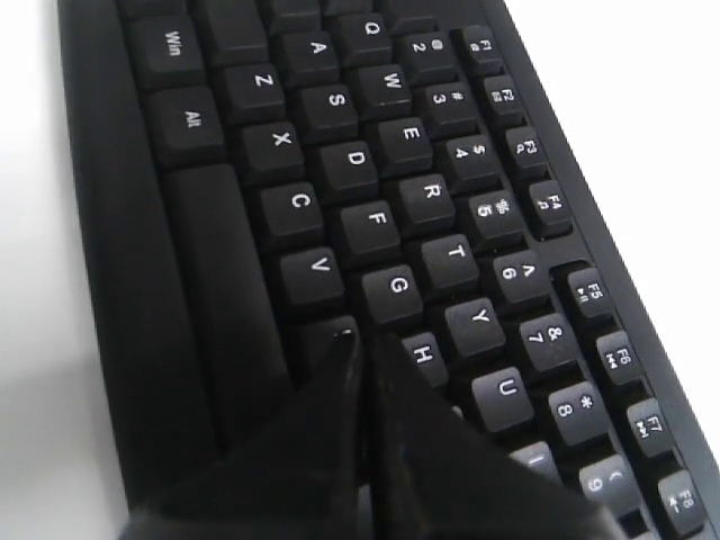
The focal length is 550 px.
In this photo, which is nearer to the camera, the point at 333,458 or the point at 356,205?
the point at 333,458

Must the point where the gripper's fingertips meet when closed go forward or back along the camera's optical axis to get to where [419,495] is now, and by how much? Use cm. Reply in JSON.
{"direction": "back", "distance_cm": 6.2}

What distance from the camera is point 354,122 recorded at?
16.0cm

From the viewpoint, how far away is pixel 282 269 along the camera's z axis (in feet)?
0.459

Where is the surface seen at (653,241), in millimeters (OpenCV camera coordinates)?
(109, -3, 207)

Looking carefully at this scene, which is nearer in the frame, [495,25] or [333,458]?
[333,458]

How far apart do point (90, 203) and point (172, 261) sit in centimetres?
2.7

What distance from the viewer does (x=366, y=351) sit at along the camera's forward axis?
10.8 cm

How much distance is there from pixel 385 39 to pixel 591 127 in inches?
3.74

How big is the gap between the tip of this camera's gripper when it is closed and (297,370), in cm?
2.2

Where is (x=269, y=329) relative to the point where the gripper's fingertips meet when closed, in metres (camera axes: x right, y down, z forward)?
(-0.023, -0.014, 0.015)

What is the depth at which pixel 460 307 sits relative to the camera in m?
0.148

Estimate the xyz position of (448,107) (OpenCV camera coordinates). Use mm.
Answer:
(27, -43, 171)

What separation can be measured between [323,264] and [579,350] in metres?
0.076

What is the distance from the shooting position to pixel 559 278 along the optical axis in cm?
16.1

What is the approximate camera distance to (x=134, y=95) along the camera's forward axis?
150mm

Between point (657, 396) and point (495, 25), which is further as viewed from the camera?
point (495, 25)

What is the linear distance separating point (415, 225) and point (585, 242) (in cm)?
5.6

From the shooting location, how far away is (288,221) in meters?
0.145

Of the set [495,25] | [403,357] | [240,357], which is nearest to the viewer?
[403,357]

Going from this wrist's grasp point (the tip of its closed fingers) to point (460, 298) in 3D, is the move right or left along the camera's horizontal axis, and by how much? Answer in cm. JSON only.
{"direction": "right", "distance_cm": 2.6}

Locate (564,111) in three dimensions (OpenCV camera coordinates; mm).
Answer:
(80, -53, 217)

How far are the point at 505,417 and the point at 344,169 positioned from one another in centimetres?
7.8

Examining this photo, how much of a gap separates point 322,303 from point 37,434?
73mm

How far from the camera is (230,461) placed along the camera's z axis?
67 mm

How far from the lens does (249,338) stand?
0.133 m

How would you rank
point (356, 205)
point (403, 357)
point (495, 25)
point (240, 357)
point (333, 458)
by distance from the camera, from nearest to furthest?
point (333, 458) → point (403, 357) → point (240, 357) → point (356, 205) → point (495, 25)
